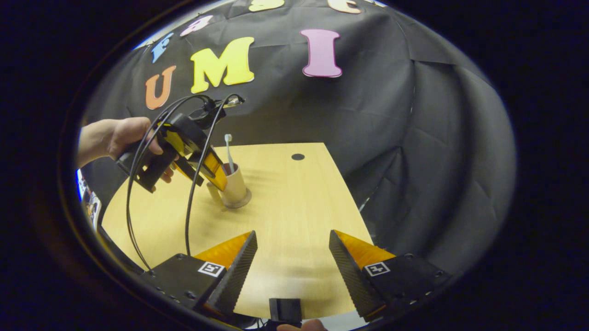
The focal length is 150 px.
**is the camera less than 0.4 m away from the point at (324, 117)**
No.

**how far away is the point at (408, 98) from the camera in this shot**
Approximately 0.461 m.

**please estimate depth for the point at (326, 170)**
Approximately 0.524 m.

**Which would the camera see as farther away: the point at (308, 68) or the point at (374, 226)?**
The point at (374, 226).

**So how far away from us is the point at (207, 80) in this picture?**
Approximately 0.480 m.

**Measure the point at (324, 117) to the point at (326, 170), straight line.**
Approximately 0.279 m.

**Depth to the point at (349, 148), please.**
Approximately 0.686 m.

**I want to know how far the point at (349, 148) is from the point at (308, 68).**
Approximately 0.463 m.

